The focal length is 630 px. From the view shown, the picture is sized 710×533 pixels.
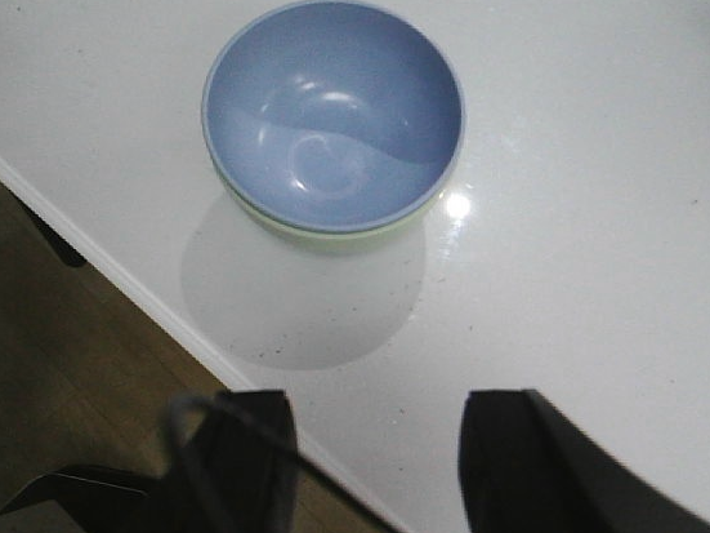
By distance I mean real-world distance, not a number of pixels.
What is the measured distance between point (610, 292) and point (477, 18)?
223 mm

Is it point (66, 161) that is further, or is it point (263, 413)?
point (66, 161)

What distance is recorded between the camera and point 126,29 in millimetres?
445

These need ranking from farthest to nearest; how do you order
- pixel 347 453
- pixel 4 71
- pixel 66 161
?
pixel 4 71
pixel 66 161
pixel 347 453

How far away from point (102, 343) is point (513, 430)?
115.8 centimetres

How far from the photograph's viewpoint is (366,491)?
31.6 cm

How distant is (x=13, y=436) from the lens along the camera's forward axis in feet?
3.521

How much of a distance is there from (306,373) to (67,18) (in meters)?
0.306

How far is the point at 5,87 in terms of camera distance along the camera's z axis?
1.377 ft

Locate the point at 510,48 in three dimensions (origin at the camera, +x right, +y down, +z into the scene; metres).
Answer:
(0.110, -0.153, 0.448)

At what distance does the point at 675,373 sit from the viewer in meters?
0.345

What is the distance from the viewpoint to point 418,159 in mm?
364

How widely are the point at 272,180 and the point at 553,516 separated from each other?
1.003 ft

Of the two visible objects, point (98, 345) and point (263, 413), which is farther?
point (98, 345)

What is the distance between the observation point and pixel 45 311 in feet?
3.845

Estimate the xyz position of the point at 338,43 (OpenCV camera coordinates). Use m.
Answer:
(-0.010, -0.127, 0.364)

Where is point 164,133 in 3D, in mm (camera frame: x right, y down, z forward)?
(-121, -84, 408)

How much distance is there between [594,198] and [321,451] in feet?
0.740

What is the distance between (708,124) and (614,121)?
63mm

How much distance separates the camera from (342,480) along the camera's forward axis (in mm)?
318

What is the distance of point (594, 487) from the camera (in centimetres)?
7.8

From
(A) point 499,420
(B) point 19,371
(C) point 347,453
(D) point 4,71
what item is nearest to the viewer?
(A) point 499,420
